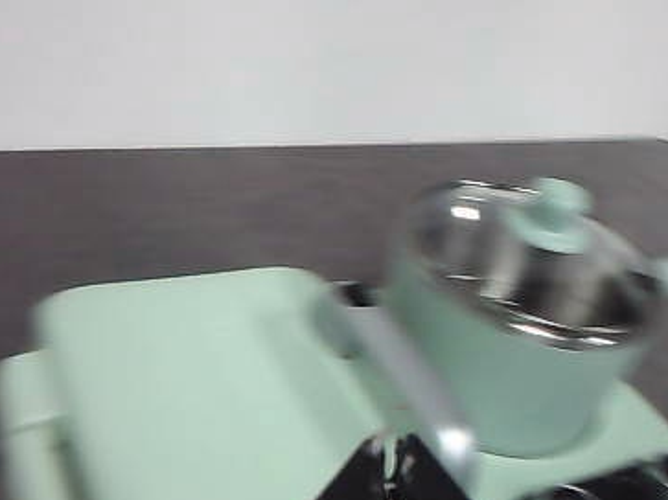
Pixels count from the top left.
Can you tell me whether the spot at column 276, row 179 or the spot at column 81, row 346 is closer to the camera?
the spot at column 81, row 346
